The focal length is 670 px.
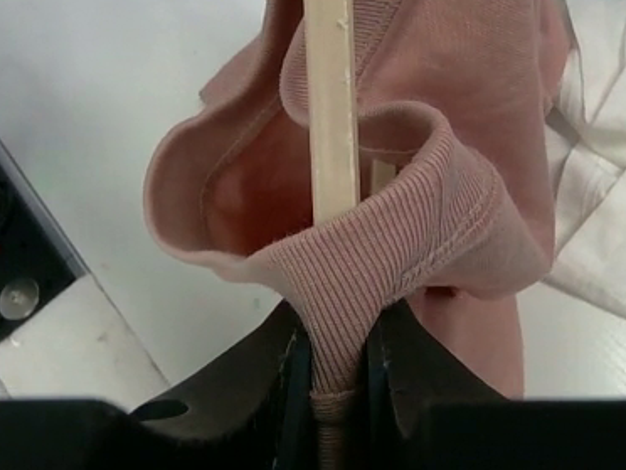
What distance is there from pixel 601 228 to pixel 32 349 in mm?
382

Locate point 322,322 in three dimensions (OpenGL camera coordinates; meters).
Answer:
(0.002, -0.013, -0.104)

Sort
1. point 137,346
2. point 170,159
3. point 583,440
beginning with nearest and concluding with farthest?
1. point 583,440
2. point 170,159
3. point 137,346

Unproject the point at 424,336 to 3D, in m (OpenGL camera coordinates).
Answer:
(0.017, -0.015, -0.101)

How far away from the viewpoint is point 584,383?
37.6cm

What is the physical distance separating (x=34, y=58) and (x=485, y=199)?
55.1 cm

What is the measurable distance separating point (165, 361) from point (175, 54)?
248 millimetres

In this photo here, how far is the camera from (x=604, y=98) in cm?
40.3

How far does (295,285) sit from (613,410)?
7.5cm

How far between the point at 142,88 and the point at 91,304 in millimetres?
177

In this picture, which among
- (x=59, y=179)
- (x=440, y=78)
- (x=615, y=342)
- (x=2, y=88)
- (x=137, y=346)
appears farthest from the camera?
(x=2, y=88)

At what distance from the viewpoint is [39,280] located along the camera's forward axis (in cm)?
49.2

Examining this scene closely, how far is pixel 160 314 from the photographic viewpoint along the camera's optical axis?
0.463m

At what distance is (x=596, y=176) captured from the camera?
1.268 feet

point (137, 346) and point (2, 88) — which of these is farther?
point (2, 88)

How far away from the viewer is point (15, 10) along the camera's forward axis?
1.998 ft

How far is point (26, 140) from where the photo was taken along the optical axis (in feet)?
1.803

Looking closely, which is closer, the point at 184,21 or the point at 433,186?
the point at 433,186

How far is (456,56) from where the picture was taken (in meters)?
0.146

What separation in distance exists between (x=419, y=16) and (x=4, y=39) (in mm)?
560

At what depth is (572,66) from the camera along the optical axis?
409 millimetres

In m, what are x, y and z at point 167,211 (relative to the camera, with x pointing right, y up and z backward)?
(-0.039, 0.006, -0.183)

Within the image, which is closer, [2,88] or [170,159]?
[170,159]
